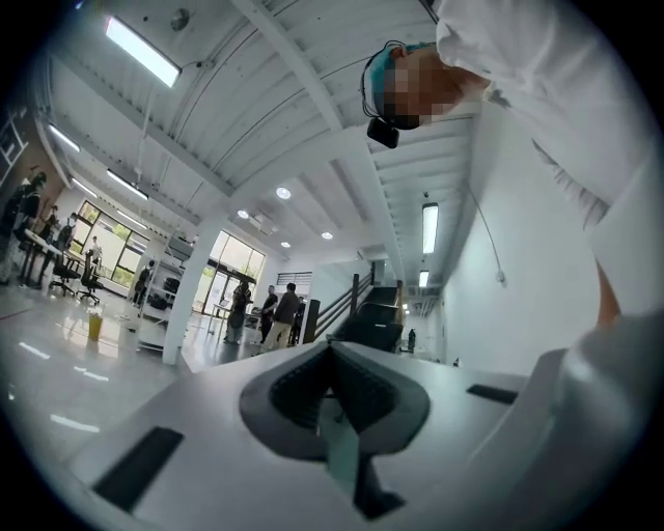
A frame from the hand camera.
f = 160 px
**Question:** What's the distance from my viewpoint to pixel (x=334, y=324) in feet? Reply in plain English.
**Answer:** Pixel (x=334, y=324) is at a depth of 11.5 ft.

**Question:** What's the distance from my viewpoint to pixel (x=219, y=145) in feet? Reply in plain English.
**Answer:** Pixel (x=219, y=145) is at a depth of 4.7 ft.

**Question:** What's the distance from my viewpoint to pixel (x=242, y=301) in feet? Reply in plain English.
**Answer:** Pixel (x=242, y=301) is at a depth of 10.8 ft.

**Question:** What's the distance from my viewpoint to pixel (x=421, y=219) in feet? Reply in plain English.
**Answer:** Pixel (x=421, y=219) is at a depth of 7.3 ft.

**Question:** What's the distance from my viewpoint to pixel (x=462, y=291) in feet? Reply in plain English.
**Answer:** Pixel (x=462, y=291) is at a depth of 7.3 ft.

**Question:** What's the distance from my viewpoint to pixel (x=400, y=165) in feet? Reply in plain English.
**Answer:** Pixel (x=400, y=165) is at a depth of 4.9 ft.

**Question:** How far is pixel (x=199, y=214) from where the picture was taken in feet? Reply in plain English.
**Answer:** Along the camera's viewing axis, pixel (x=199, y=214) is 9.2 ft out.

